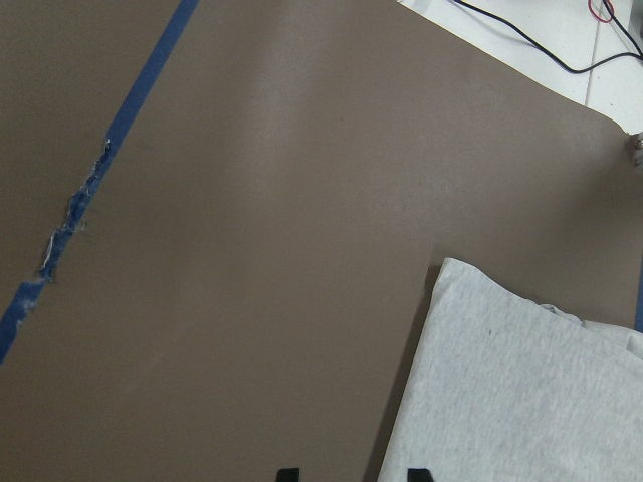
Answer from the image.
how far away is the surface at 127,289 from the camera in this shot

254mm

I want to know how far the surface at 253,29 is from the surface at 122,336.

213mm

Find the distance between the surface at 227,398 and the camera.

258mm

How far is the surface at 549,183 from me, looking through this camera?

366mm

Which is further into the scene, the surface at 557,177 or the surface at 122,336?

the surface at 557,177

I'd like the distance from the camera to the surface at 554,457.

312mm

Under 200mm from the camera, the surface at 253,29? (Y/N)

N

